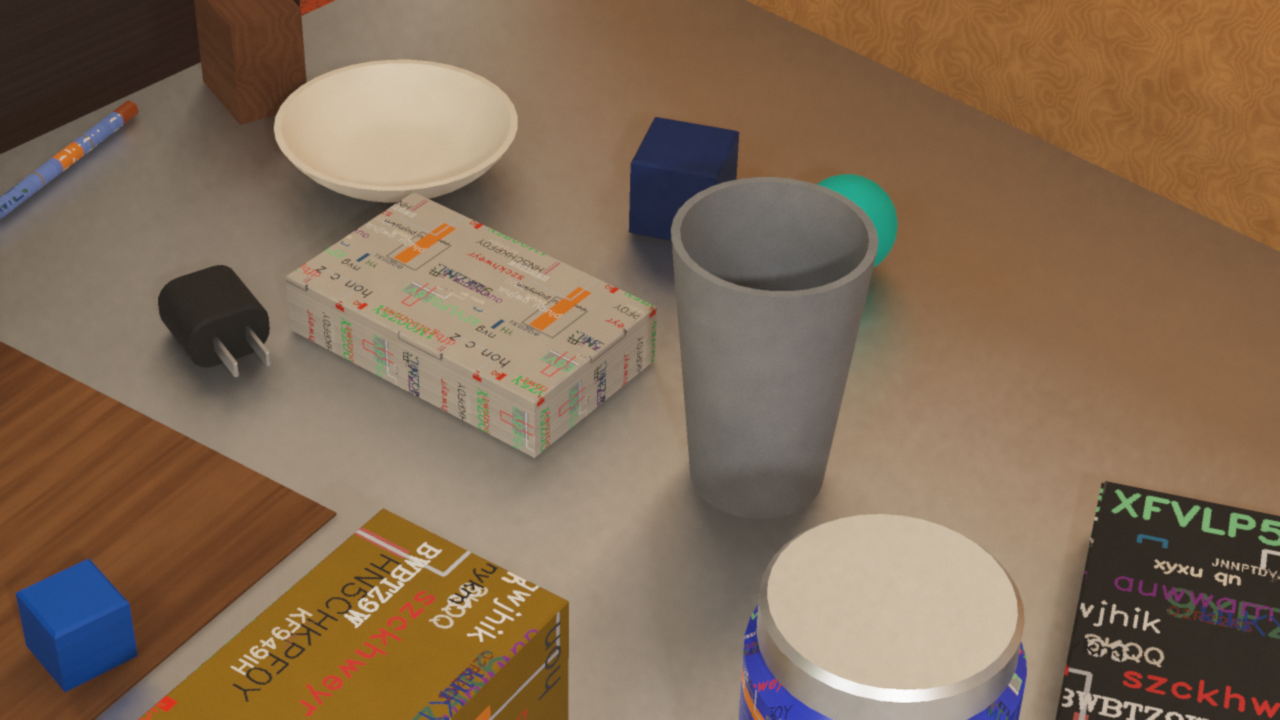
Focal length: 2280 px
For this image, determine the depth of the block near (x=77, y=624). Answer: The camera is 70.4 cm from the block near (x=77, y=624).
Is it the case that the bowl near (x=396, y=129) lies farther from the camera than the surface at (x=83, y=557)? Return a boolean. Answer: true
What's the depth to the cup near (x=765, y=340)? Answer: Roughly 73.0 cm.
Depth of the surface at (x=745, y=609) from the viewer? Answer: It's about 75.4 cm away.
I'd like the distance from the camera to the charger near (x=215, y=317). Answer: Somewhere near 83.4 cm.
So how far is the surface at (x=443, y=578) from the bowl near (x=396, y=129)? Answer: Approximately 35.7 cm.
Estimate how far from the lens the surface at (x=655, y=432) is. Answer: Roughly 82.4 cm.
